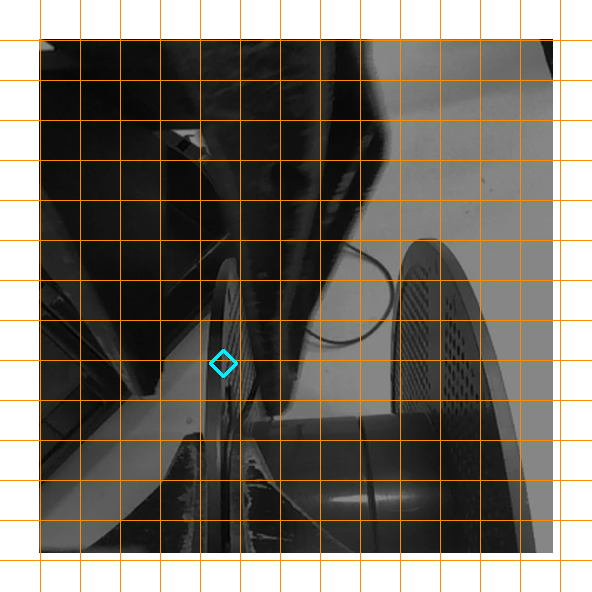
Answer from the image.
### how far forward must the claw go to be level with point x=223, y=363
0.011 m

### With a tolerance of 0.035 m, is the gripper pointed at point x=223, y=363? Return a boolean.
true

